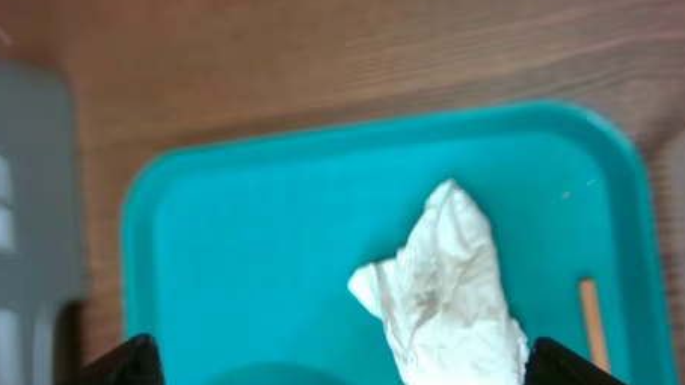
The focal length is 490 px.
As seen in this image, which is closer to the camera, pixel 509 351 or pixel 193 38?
pixel 509 351

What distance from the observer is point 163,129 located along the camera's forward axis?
0.332 m

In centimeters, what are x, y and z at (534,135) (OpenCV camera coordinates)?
(10.2, -3.0, 25.8)

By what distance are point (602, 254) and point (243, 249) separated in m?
0.202

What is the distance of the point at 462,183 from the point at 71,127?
27.9 centimetres

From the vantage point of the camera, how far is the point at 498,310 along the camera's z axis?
0.248m

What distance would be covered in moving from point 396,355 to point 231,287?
0.112 m

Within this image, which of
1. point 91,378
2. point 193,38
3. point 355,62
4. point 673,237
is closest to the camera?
point 91,378

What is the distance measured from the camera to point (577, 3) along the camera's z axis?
0.258 m

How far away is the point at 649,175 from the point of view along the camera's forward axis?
0.799 feet

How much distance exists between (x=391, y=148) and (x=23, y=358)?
25.6cm

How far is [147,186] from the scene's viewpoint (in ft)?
1.036

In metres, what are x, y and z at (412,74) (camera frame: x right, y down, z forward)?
(0.041, -0.068, 0.283)

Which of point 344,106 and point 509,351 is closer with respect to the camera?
point 509,351

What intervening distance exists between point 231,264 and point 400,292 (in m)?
0.112

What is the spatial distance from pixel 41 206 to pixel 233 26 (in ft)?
0.570

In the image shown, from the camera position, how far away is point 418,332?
0.256 meters

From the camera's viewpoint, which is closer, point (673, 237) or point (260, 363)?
point (673, 237)

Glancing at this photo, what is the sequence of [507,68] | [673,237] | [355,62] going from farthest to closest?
[355,62]
[507,68]
[673,237]

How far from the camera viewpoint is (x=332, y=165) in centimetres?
29.1

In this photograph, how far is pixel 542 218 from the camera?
25.4 centimetres

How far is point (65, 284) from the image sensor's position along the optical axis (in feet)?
1.081

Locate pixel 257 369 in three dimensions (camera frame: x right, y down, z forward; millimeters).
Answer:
(-52, 108, 300)
